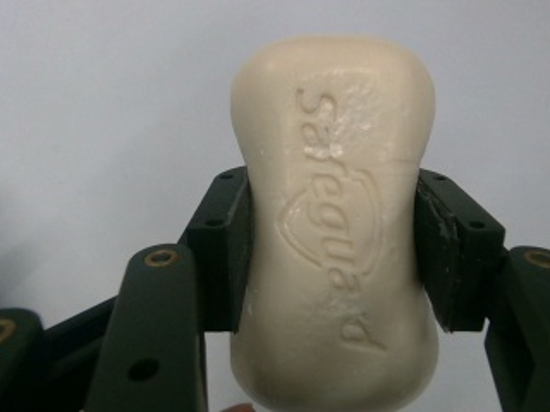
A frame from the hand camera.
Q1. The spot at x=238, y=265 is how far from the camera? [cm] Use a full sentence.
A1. The distance from the camera to the spot at x=238, y=265 is 8 centimeters.

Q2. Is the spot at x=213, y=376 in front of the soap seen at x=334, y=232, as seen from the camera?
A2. No.

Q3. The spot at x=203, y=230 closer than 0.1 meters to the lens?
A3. Yes.

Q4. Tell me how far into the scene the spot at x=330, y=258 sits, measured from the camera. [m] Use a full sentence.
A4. The spot at x=330, y=258 appears at a camera distance of 0.08 meters.

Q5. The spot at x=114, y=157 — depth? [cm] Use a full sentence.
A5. From the lens, the spot at x=114, y=157 is about 22 centimeters away.

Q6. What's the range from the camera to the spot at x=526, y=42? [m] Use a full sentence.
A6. From the lens, the spot at x=526, y=42 is about 0.21 meters away.

